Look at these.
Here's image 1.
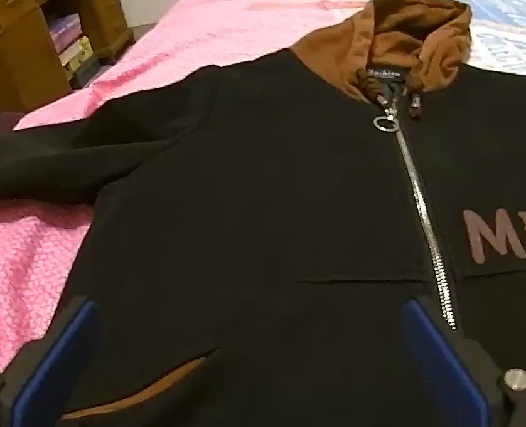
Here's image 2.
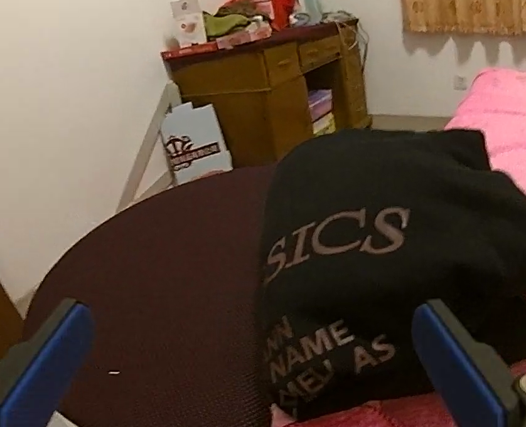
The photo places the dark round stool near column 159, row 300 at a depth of 14.6 in.
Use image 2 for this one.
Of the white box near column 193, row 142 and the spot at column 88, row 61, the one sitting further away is the white box near column 193, row 142.
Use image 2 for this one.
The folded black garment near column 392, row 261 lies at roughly 7.3 in from the camera.
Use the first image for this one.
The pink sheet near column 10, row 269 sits 9.2 in from the camera.
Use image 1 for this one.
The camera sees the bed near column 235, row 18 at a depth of 23.3 in.
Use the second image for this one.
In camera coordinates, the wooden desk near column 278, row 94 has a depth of 59.4 in.
